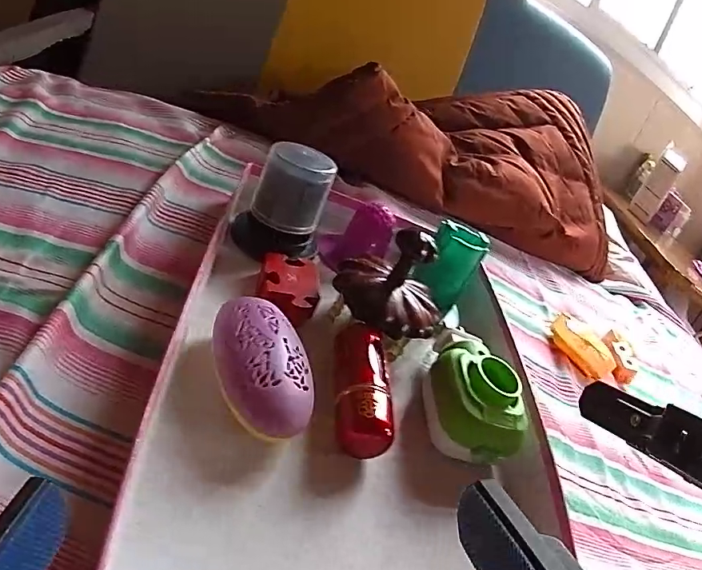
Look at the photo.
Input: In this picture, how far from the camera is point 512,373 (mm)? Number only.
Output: 246
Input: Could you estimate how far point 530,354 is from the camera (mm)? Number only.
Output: 375
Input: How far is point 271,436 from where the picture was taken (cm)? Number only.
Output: 18.4
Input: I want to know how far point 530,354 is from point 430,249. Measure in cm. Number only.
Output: 17.1
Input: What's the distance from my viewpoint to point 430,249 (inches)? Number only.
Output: 10.2
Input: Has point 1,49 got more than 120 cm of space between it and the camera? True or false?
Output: False
